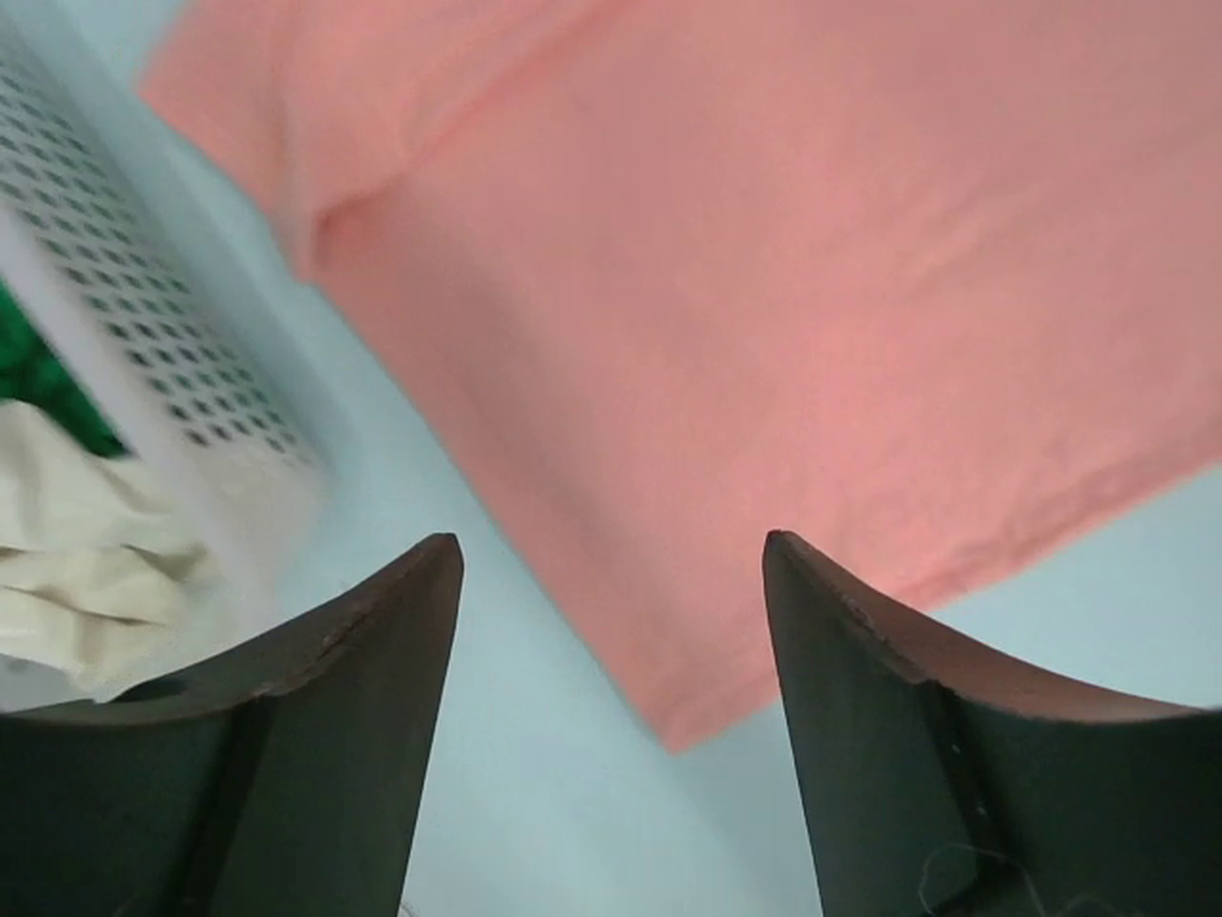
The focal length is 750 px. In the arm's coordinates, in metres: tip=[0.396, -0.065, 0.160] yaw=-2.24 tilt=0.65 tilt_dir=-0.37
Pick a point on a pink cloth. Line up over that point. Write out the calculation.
Pink cloth: at (802, 287)
Spot straight below the gripper: (696, 413)
Offset right in the image: about 0.038 m
Offset up in the image: about 0.048 m
Image right, in the arm's axes = (cos(yaw), sin(yaw)) = (cos(-2.24), sin(-2.24)) = (-0.620, -0.784)
Image up, in the arm's axes = (-sin(yaw), cos(yaw)) = (0.784, -0.620)
Move = offset right * image right + offset up * image up = 0.038 * (-0.620, -0.784) + 0.048 * (0.784, -0.620) = (0.014, -0.060) m
Goal = tip + move = (0.396, -0.065) + (0.014, -0.060) = (0.410, -0.125) m
Length of the move = sqrt(0.014^2 + (-0.060)^2) = 0.062 m
Lined up before the move (within 0.02 m)? 0.062 >= 0.02, so no
